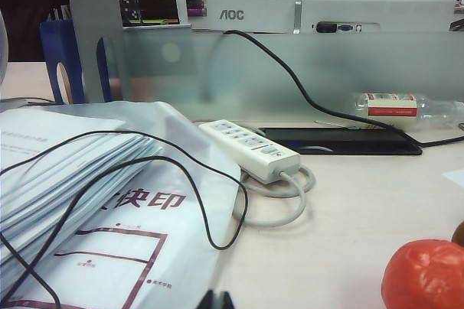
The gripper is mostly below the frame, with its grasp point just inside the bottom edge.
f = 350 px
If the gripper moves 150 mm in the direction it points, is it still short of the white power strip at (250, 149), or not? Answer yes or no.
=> Yes.
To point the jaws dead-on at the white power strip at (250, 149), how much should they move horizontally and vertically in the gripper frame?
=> 5 mm right; 141 mm down.
